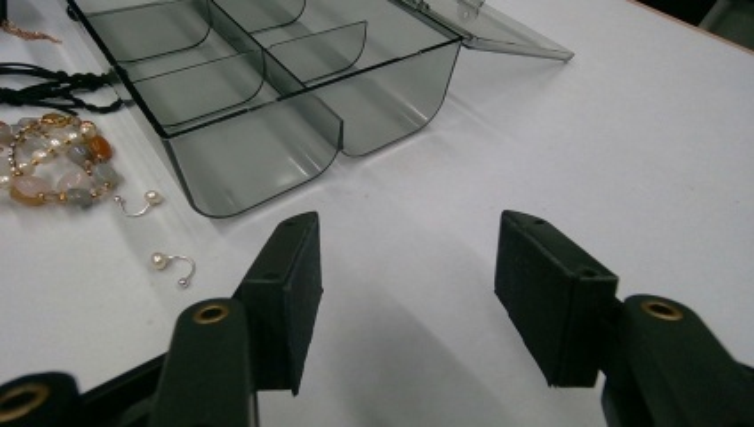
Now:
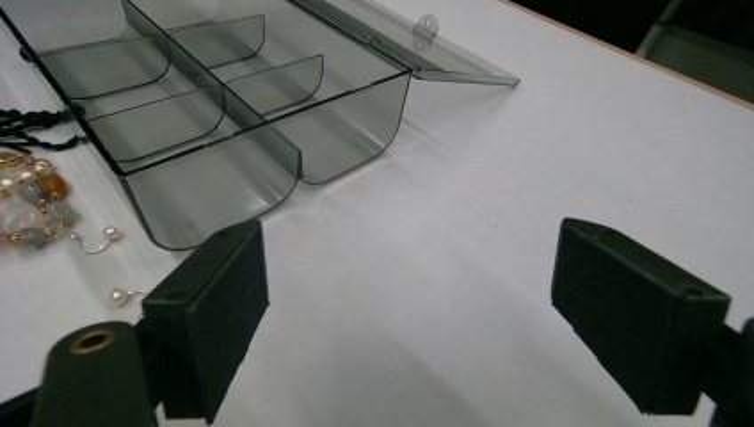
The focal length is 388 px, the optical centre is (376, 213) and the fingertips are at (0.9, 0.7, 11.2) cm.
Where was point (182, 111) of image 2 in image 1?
[221, 76]
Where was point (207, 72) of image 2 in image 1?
[248, 36]
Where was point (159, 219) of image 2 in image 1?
[199, 185]
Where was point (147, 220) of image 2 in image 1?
[189, 186]
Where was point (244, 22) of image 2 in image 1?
out of view
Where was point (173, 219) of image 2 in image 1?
[213, 186]
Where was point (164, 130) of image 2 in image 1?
[204, 95]
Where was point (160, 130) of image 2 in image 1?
[201, 95]
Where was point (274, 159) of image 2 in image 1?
[314, 128]
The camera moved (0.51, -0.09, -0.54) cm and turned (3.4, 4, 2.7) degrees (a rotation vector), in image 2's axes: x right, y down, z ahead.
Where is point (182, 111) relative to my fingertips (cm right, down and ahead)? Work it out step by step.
Same point in image 1: (221, 76)
Lens distortion: small
Corrected for the turn = (221, 76) rotated by (-3.4, -4, -2.7) degrees = (186, 106)
Shift in y = 106 - 111 = -5 px, too small to triangulate
Depth ≈ 17.2 cm
Right of the camera = (x - centre x) * depth / focal length = (182 - 376) * 17.2 / 388 = -8.6 cm
Down from the camera = (y - centre y) * depth / focal length = (111 - 213) * 17.2 / 388 = -4.5 cm
From the fingertips = (right, down, depth) - fingertips = (-8.6, -4.5, 17.2) - (0.9, 0.7, 11.2) = (-9.5, -5.2, 6.0) cm
Would the fingertips close on that exact spot? no
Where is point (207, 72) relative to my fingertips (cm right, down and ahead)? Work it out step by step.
Same point in image 1: (248, 36)
Lens distortion: small
Corrected for the turn = (248, 36) rotated by (-3.4, -4, -2.7) degrees = (213, 66)
Shift in x = 213 - 207 = 6 px, too small to triangulate
Depth ≈ 18.4 cm
Right of the camera = (x - centre x) * depth / focal length = (207 - 376) * 18.4 / 388 = -8.0 cm
Down from the camera = (y - centre y) * depth / focal length = (72 - 213) * 18.4 / 388 = -6.7 cm
From the fingertips = (right, down, depth) - fingertips = (-8.0, -6.7, 18.4) - (0.9, 0.7, 11.2) = (-8.9, -7.4, 7.2) cm
Would the fingertips close on that exact spot? no
